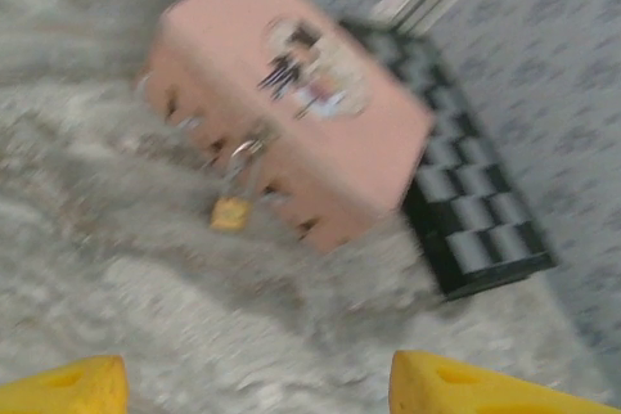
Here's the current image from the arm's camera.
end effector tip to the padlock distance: 0.32 m
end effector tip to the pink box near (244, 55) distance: 0.35 m
